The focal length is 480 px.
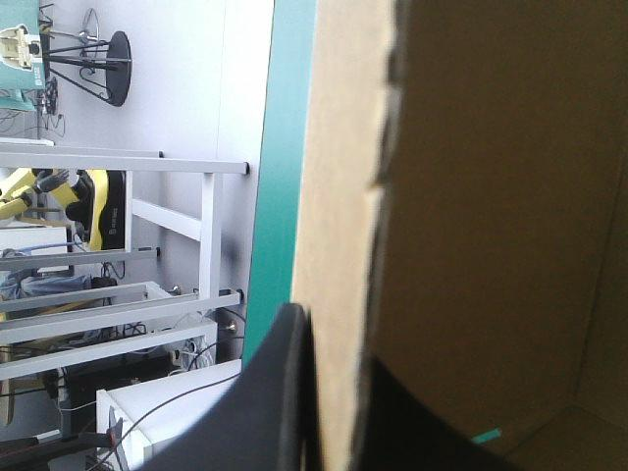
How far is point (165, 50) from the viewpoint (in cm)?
270.3

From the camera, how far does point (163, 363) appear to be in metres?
2.114

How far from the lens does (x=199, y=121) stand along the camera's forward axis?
237.4cm

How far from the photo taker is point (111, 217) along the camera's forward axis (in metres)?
3.188

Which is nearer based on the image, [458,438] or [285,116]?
[458,438]

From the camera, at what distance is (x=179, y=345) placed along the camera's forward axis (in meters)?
2.136

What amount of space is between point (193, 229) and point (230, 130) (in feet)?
1.551

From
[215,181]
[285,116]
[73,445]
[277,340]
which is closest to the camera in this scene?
[277,340]

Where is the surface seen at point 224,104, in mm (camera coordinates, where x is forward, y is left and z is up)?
(2189, 393, 480)

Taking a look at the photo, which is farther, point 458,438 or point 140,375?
point 140,375

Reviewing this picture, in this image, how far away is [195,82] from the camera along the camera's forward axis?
2408 mm

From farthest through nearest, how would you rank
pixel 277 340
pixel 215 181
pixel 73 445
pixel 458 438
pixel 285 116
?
pixel 215 181 > pixel 73 445 > pixel 285 116 > pixel 277 340 > pixel 458 438

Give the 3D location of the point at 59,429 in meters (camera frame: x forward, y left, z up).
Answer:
(1.963, 1.009, -0.876)

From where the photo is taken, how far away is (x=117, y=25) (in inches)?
130.65

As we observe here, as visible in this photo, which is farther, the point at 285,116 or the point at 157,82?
the point at 157,82

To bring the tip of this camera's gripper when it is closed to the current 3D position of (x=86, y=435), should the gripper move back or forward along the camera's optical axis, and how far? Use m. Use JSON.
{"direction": "forward", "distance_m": 1.358}

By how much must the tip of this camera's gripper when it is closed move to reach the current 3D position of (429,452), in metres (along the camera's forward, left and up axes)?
(-0.059, -0.013, 0.002)

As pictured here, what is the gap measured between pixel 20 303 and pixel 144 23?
173.3cm

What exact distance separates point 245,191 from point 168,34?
1.192m

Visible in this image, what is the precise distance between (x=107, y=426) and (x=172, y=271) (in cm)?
115.0

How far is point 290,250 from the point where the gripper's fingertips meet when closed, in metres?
0.333

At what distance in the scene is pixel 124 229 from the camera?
306.5 centimetres

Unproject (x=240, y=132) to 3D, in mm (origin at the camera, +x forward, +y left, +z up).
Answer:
(2073, 301, 334)

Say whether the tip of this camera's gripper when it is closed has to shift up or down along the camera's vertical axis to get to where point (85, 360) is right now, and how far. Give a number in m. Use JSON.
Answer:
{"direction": "down", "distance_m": 0.515}

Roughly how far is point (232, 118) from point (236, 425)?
2138 millimetres

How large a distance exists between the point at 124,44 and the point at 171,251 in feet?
4.832

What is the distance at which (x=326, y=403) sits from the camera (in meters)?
0.087
